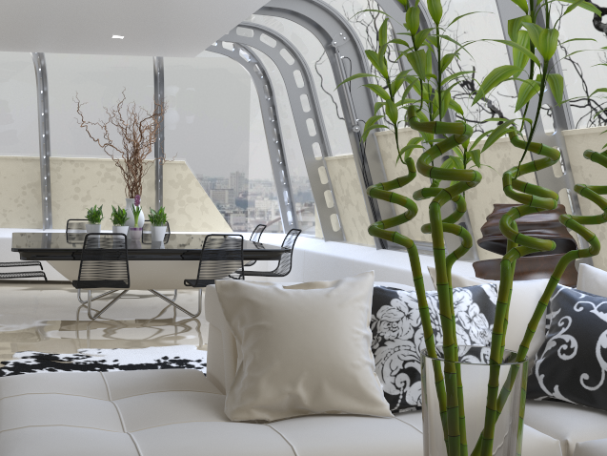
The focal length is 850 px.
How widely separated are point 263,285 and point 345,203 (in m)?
6.80

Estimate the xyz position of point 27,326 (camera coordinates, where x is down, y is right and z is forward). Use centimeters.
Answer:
(90, -254, 775)

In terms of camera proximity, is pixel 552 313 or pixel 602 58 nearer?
pixel 552 313

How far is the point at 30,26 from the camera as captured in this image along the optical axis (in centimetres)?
841

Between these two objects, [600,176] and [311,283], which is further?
[600,176]

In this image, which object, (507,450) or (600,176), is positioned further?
(600,176)

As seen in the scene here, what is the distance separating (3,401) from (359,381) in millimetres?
1288

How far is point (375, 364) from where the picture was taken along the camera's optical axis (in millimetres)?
3090

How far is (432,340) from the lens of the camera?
1652mm

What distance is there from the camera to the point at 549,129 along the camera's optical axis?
5990 millimetres

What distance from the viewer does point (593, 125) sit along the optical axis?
5544mm

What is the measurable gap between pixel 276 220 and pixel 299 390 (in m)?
9.26

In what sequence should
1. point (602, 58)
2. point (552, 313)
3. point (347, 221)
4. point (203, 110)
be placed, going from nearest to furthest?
point (552, 313)
point (602, 58)
point (347, 221)
point (203, 110)

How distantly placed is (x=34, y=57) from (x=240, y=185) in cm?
323

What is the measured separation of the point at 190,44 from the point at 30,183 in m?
3.74

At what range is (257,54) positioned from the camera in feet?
36.0

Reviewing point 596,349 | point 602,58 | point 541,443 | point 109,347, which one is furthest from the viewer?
point 109,347

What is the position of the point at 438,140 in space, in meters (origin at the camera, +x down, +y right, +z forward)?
(-0.18, 0.28, 1.76)

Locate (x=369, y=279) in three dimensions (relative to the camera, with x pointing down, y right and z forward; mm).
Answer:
(195, 247, 3186)

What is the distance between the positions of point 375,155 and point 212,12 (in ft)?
7.26

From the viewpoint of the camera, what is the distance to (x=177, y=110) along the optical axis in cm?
1150

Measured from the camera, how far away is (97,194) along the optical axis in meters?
11.7

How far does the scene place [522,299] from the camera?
3.43m
